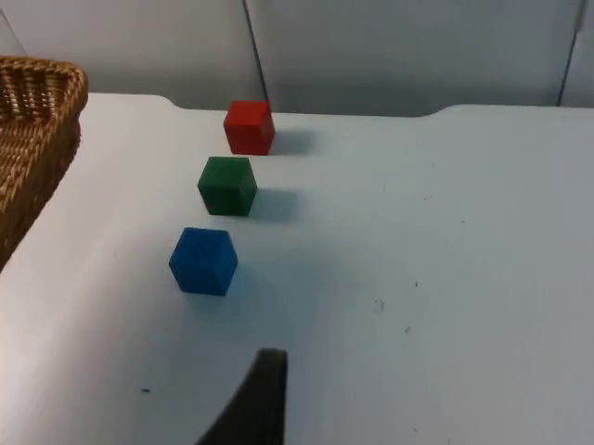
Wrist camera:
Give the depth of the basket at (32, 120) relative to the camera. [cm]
I'd estimate 49.4 cm.
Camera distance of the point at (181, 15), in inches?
The point at (181, 15) sits about 30.8 in away.
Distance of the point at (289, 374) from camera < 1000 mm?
yes
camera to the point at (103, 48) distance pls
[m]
Looks like 0.866 m.
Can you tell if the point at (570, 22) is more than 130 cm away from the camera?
no
